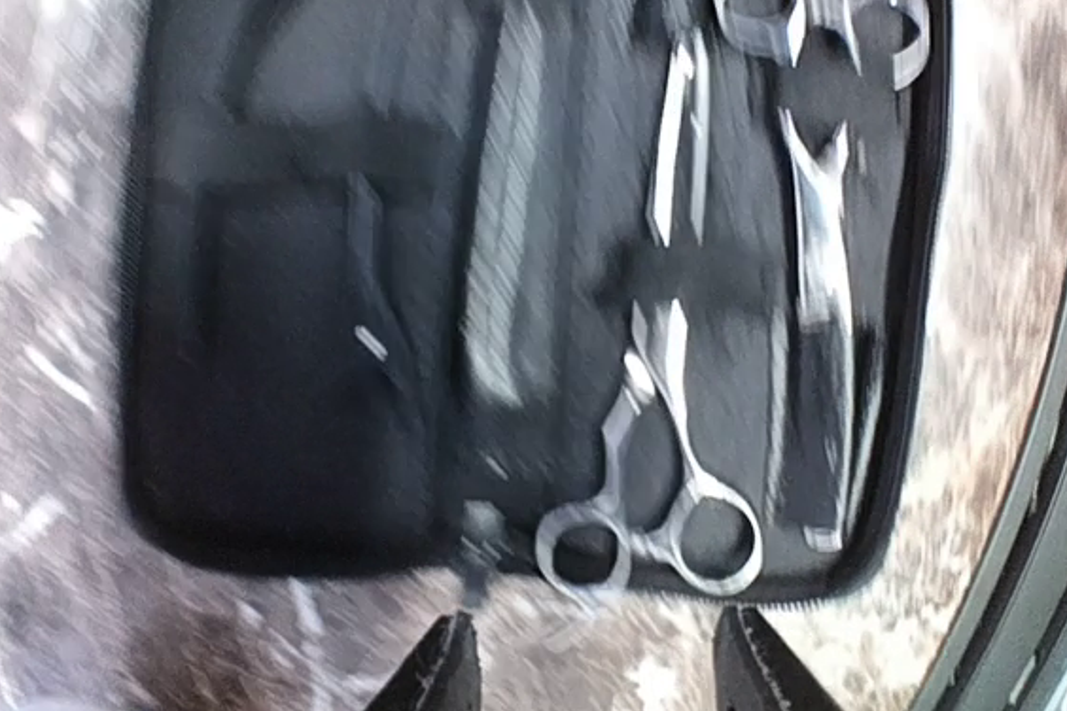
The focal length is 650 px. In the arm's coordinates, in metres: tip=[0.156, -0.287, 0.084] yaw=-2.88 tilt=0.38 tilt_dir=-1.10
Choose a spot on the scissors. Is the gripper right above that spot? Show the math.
Scissors: pixel (657, 356)
Where the gripper would land: (618, 500)
Offset right in the image ≈ 0.010 m
Offset up in the image ≈ 0.037 m
Image right, in the arm's axes = (cos(yaw), sin(yaw)) = (cos(-2.88), sin(-2.88)) = (-0.966, -0.259)
Image up, in the arm's axes = (-sin(yaw), cos(yaw)) = (0.259, -0.966)
Move = offset right × image right + offset up × image up = 0.010 × (-0.966, -0.259) + 0.037 × (0.259, -0.966) = (0.000, -0.038) m
Target = tip + move = (0.156, -0.287) + (0.000, -0.038) = (0.156, -0.325) m
Length of the move = √(0.000² + (-0.038)²) = 0.038 m
Lined up (within 0.02 m)? 0.038 ≥ 0.02, so no
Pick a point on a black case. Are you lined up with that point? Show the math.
Black case: pixel (316, 432)
Where the gripper would land: (618, 500)
Offset right in the image ≈ -0.075 m
Offset up in the image ≈ 0.019 m
Image right, in the arm's axes = (cos(yaw), sin(yaw)) = (cos(-2.88), sin(-2.88)) = (-0.966, -0.259)
Image up, in the arm's axes = (-sin(yaw), cos(yaw)) = (0.259, -0.966)
Move = offset right × image right + offset up × image up = -0.075 × (-0.966, -0.259) + 0.019 × (0.259, -0.966) = (0.077, 0.001) m
Target = tip + move = (0.156, -0.287) + (0.077, 0.001) = (0.233, -0.286) m
Length of the move = √(0.077² + 0.001²) = 0.077 m
Lined up (within 0.02 m)? 0.077 ≥ 0.02, so no
